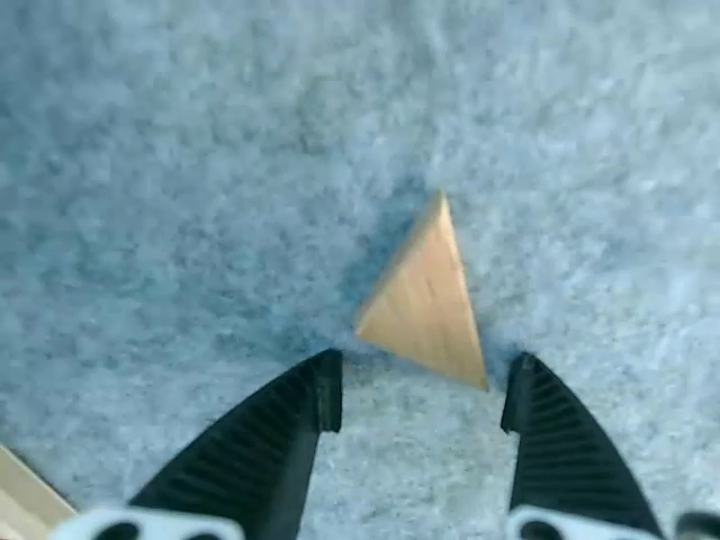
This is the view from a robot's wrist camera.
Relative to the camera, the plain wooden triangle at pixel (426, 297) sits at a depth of 10.1 cm.
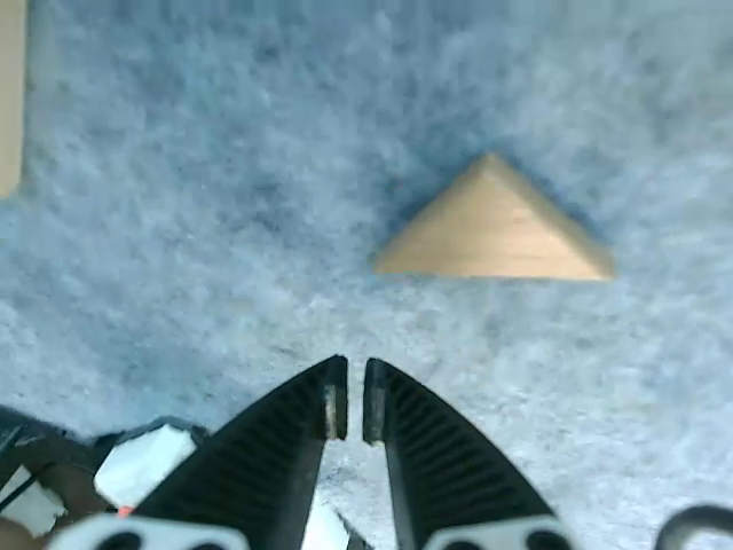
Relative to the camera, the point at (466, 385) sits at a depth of 14.2 cm.
